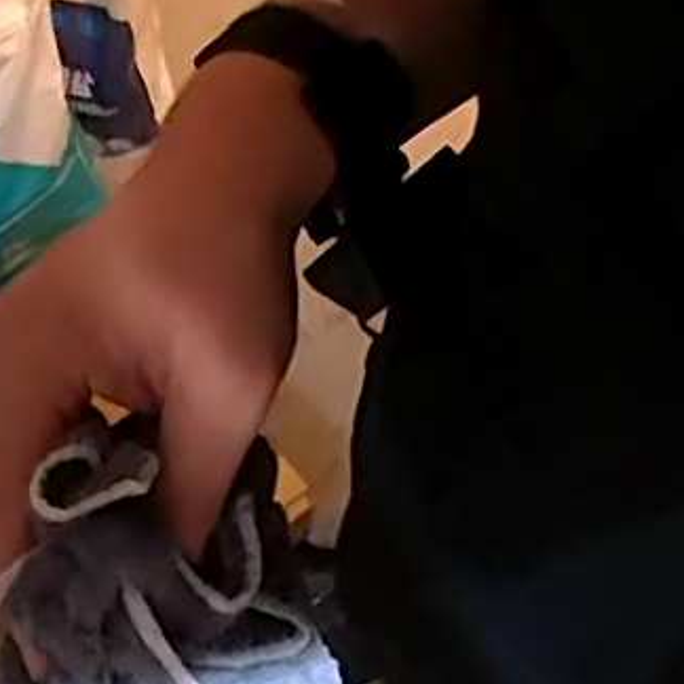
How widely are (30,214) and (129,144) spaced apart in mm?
185

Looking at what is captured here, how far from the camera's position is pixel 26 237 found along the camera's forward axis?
4.846ft

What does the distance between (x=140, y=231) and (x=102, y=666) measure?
0.130m

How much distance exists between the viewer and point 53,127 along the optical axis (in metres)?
1.401

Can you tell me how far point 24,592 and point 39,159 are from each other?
115.1cm

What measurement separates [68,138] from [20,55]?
0.152m

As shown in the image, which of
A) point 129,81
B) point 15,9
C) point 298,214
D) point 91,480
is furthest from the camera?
point 129,81

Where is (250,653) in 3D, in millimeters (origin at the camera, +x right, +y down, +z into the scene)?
(-29, 97, 379)

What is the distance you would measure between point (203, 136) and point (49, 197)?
3.678 feet

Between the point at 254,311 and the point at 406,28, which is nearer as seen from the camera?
the point at 254,311

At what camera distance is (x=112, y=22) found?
141.2cm

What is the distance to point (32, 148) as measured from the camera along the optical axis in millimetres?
1386

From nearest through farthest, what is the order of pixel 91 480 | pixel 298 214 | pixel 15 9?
pixel 91 480
pixel 298 214
pixel 15 9

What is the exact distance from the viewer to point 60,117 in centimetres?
140.3

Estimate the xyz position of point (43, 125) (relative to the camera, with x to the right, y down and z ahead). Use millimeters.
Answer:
(-346, -251, 1384)

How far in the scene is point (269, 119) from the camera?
395 mm

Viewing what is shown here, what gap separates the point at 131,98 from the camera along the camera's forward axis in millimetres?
1500

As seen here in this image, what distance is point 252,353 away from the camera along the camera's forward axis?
1.188 ft

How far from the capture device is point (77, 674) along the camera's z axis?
1.094 ft

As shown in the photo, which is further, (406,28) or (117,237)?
(406,28)

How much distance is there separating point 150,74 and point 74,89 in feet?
0.320

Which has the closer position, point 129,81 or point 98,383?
point 98,383

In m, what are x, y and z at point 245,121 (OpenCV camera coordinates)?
(-0.032, -0.072, 0.397)
